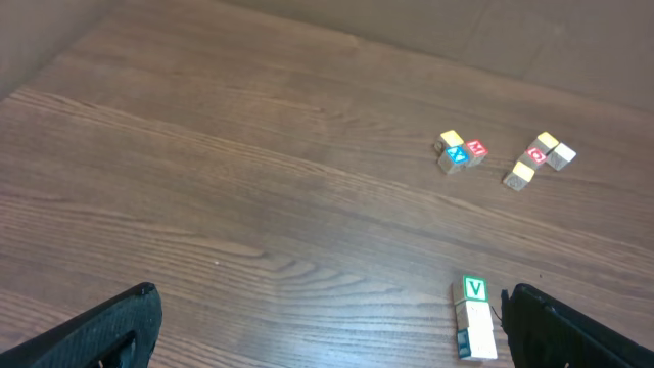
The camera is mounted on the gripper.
[request] Find the gripper displacement, left-right and up-down in the camera view, that aligns it with the pale block at (475,338). Report lengths in millimetres. Just the number. Use signs: + is right and down.
[reply] +166, +249
[request] Project the fingertip-to-pale block at (475,338) vector onto the approach axis: how long is it? Report lengths in millimetres. Just the number.
[reply] 188
